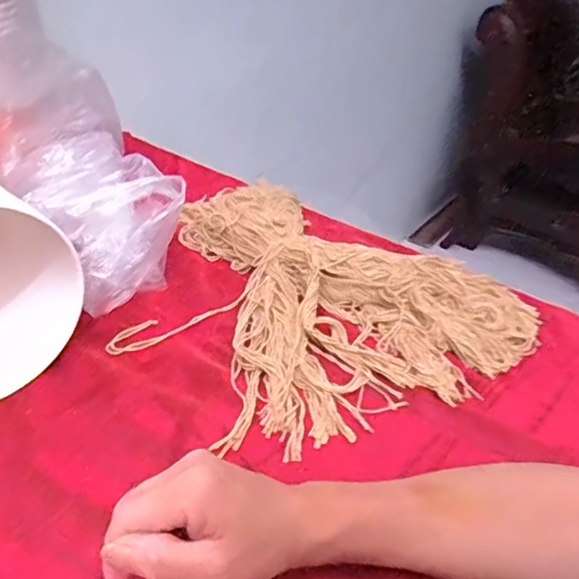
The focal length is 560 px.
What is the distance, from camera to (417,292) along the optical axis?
0.538 metres

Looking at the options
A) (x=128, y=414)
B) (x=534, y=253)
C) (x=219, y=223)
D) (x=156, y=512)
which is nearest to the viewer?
(x=156, y=512)

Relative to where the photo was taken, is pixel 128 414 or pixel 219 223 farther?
pixel 219 223

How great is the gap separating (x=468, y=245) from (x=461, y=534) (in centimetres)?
204.7

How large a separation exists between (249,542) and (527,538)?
0.158 m

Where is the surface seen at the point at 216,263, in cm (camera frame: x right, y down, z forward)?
(-8.1, -2.9, 62.3)

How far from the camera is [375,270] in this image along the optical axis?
553 mm

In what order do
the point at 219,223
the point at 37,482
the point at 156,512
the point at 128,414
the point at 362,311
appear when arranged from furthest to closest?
the point at 219,223
the point at 362,311
the point at 128,414
the point at 37,482
the point at 156,512

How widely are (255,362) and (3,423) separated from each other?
198mm

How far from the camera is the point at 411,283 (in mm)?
541

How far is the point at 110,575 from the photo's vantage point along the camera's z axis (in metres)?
0.300

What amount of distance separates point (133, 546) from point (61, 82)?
0.551m

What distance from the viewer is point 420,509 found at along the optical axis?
0.330 m

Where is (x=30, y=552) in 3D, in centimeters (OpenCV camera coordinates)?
(-16.1, 16.3, 34.7)

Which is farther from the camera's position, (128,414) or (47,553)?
(128,414)

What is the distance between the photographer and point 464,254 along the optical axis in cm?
228.2

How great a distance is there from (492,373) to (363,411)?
0.428 feet

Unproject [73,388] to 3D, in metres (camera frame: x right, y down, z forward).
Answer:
(-0.174, 0.080, 0.451)

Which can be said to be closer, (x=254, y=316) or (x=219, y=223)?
(x=254, y=316)

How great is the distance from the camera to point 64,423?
424 mm

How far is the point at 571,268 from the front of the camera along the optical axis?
6.795ft

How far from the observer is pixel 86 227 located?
0.533m

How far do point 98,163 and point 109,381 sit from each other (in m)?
0.208
